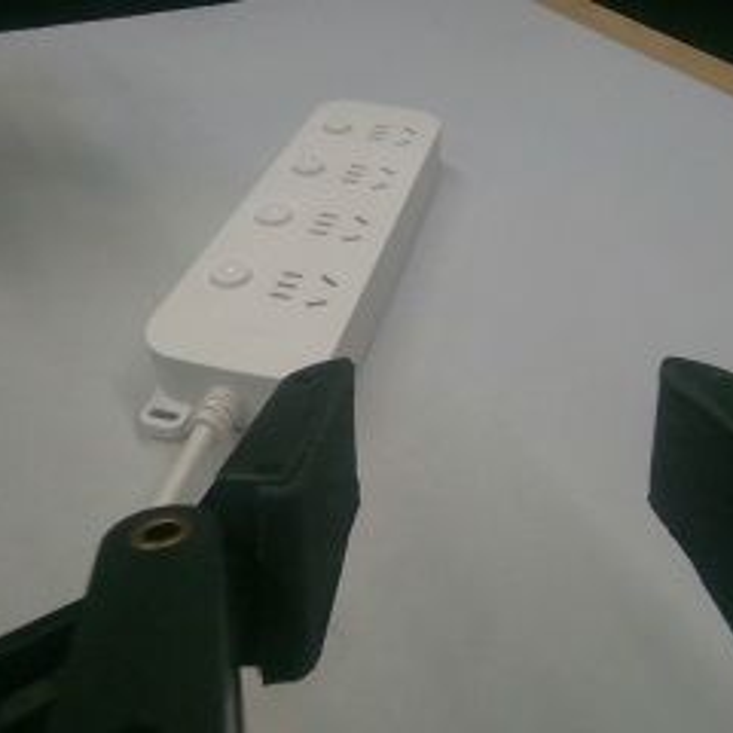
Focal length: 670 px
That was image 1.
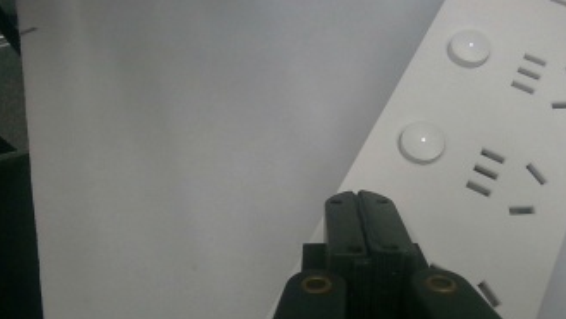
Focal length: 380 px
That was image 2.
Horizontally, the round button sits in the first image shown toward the left.
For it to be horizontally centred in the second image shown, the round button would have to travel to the left.
